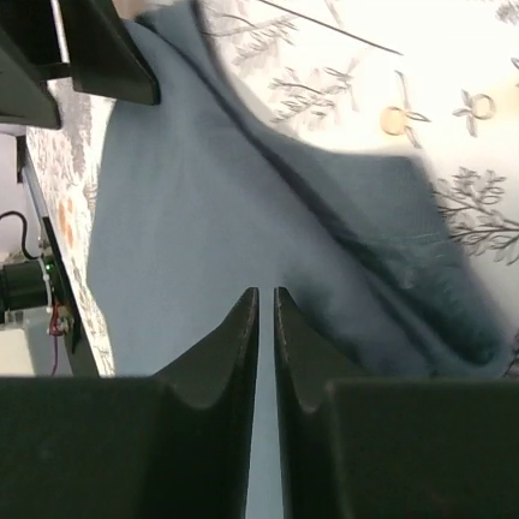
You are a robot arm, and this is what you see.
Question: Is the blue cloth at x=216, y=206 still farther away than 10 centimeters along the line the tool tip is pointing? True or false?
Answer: false

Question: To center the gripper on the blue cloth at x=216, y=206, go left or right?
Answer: left

